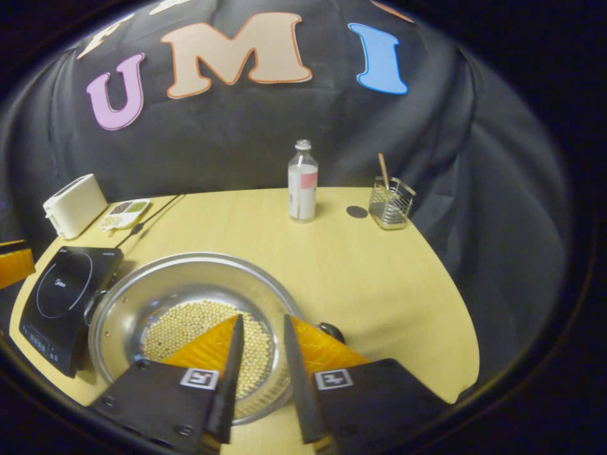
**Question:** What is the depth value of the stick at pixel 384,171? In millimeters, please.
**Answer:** 451

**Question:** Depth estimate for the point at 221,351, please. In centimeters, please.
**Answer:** 8.0

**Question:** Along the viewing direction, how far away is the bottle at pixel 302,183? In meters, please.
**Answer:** 0.395

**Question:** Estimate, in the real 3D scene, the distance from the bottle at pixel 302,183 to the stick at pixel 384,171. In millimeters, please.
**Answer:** 216

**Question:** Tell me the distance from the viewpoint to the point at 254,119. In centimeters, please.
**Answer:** 44.0

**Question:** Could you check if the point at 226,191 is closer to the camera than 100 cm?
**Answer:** Yes.

